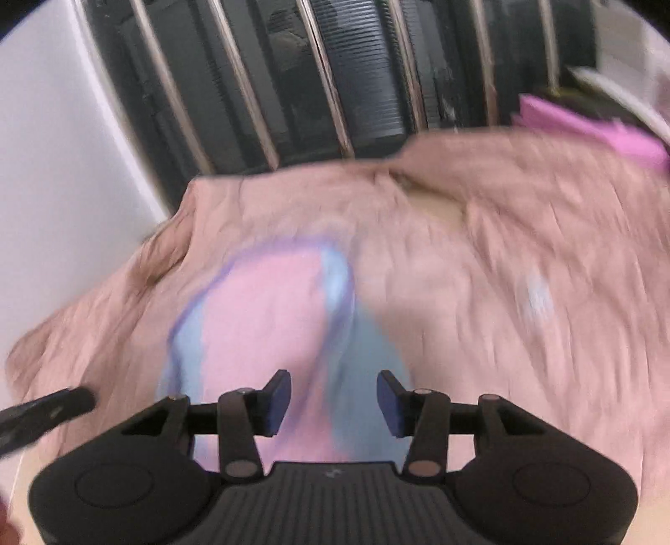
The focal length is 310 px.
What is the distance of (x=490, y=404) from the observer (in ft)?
0.266

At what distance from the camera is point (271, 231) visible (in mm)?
453

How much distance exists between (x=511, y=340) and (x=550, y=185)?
0.635 feet

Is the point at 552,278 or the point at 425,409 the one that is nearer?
the point at 425,409

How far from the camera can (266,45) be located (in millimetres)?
374

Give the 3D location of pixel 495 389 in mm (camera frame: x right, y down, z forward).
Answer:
(117, 63, 201)

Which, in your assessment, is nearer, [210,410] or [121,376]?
[210,410]

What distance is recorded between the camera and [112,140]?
20.50 inches

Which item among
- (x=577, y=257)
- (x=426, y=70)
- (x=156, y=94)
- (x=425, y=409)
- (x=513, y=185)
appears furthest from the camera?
(x=156, y=94)

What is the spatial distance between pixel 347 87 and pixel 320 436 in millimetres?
493

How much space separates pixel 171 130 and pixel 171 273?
304 millimetres

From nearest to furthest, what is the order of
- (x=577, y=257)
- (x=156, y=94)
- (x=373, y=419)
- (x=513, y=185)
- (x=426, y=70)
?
1. (x=373, y=419)
2. (x=577, y=257)
3. (x=513, y=185)
4. (x=426, y=70)
5. (x=156, y=94)

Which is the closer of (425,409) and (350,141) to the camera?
(425,409)

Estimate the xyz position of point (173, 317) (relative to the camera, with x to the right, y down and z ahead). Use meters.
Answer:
(-0.213, 0.019, 0.372)

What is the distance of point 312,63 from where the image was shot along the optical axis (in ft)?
1.291

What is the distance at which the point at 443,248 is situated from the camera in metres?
0.322

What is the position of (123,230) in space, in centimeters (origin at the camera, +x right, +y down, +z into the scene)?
(-48.4, -16.5, 58.0)

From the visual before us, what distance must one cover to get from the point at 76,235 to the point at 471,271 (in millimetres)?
679

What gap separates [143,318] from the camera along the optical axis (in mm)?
393

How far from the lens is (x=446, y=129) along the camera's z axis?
0.461 meters

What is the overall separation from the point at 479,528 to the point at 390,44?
0.558 metres

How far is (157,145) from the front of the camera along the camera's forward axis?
0.507 meters

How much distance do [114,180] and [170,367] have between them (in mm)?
533
